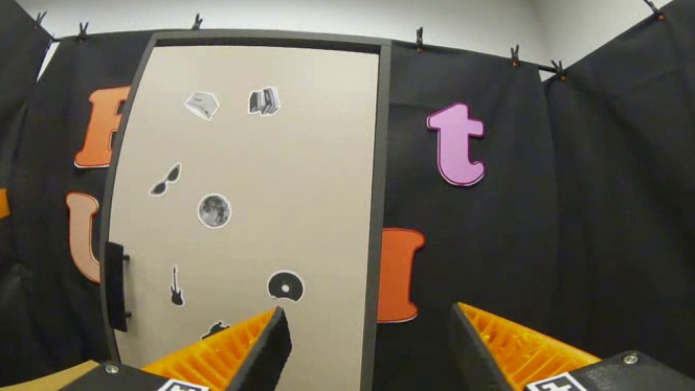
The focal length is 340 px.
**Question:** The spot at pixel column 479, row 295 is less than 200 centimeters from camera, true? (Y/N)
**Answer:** Y.

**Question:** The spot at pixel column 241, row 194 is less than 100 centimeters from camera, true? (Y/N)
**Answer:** Y.

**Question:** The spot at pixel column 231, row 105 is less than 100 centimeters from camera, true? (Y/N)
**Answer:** Y.

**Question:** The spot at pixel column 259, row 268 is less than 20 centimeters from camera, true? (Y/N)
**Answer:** N.

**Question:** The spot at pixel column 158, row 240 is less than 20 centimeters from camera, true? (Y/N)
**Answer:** N.

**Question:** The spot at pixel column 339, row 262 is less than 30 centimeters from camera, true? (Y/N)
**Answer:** N.

